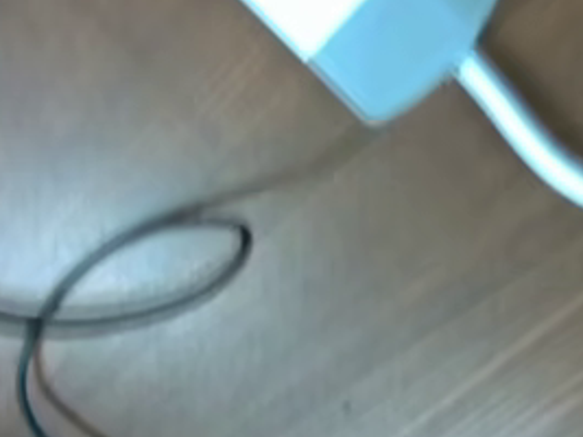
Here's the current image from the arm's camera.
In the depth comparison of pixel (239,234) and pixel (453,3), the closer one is pixel (453,3).
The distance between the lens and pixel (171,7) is 25.0 cm.
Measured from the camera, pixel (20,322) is 31.4 cm away.
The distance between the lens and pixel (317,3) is 21.0 cm.
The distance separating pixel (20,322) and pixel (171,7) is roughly 15.0 cm.
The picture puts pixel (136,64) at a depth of 26.0 cm.
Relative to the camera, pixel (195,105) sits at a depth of 25.9 cm.
